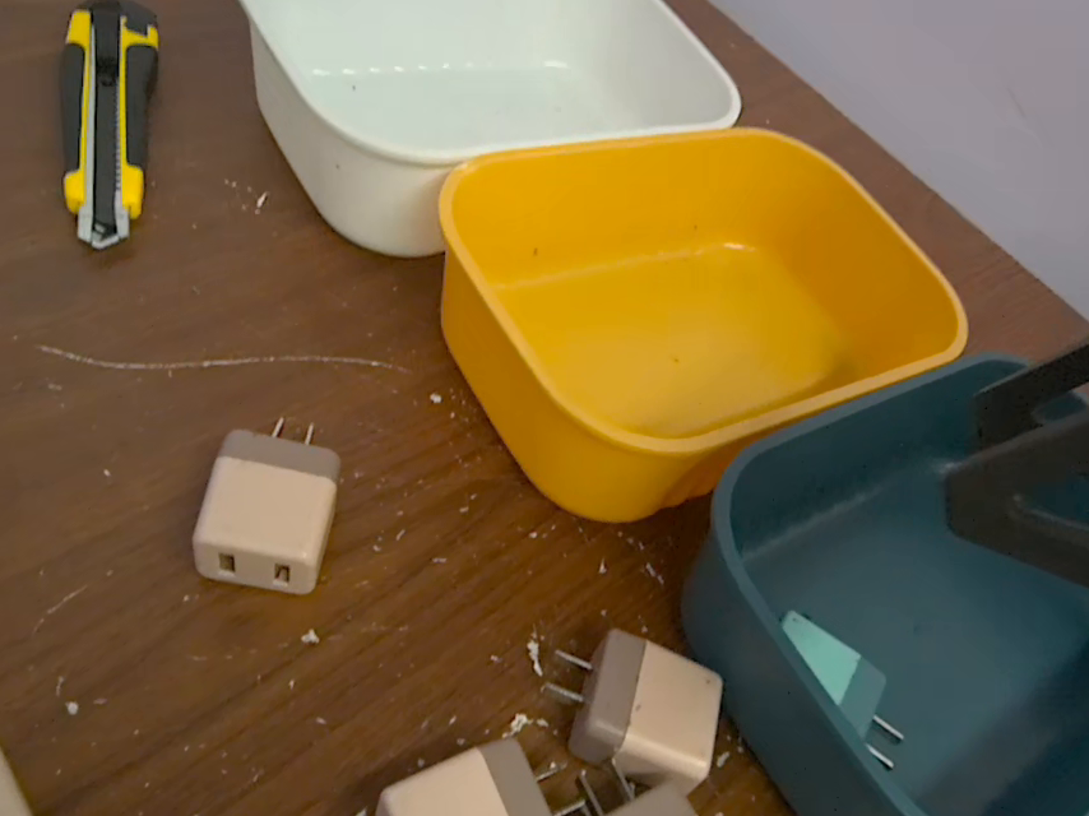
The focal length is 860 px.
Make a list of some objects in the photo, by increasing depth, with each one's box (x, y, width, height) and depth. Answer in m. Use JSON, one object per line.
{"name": "beige power adapter", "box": [193, 427, 147, 168], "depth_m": 0.293}
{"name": "beige power adapter", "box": [569, 630, 153, 159], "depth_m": 0.295}
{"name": "yellow plastic bin", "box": [440, 130, 527, 391], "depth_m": 0.443}

